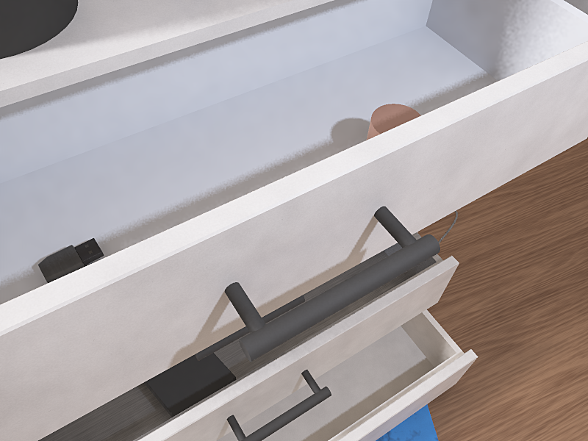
1. From the camera, how far is the plug at (70, 259)? No need to be exact.
29 cm.
2. How far apart are the plug at (70, 259) and the point at (280, 410) in real space, point to point? No need to be exact.
45 cm.
3. Am I right that the point at (87, 141) is closer to the camera than the point at (465, 270), or not? Yes or no?
Yes.
4. how far away is the point at (213, 355) from the camera in this shot
No need to be exact.
57 cm.
5. How far away does the point at (137, 428) sit from the point where this was shot? No need to be exact.
55 cm.
6. what is distance of the point at (181, 336) to the camera
No need to be exact.
25 cm.
7. Report the depth value at the point at (306, 11). No need to be exact.
37 cm.
